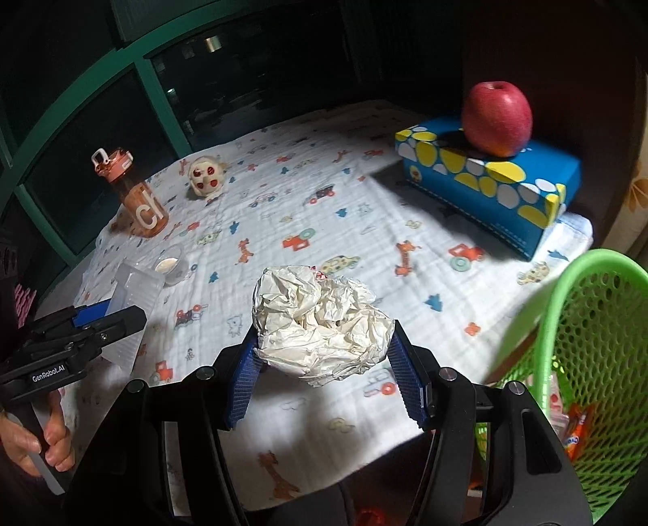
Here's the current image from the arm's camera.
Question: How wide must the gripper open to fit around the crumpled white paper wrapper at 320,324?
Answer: 57 millimeters.

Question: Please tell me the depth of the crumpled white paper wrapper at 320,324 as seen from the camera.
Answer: 94 millimeters.

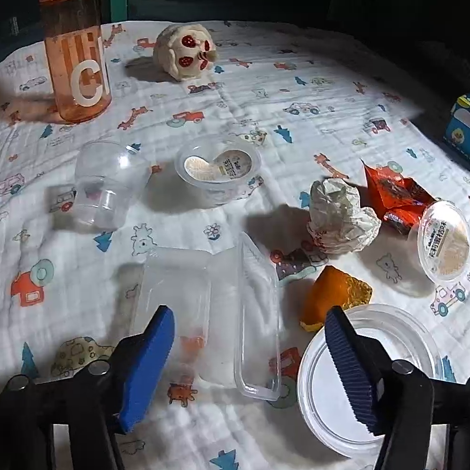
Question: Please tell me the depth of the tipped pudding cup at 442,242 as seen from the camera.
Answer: 203 millimeters.

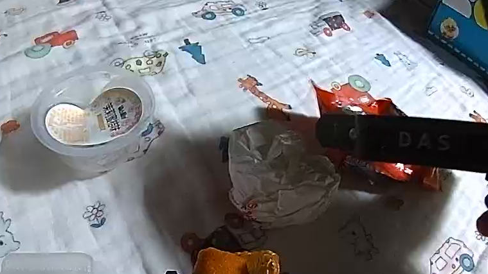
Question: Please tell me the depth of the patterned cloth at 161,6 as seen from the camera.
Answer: 327 millimeters.

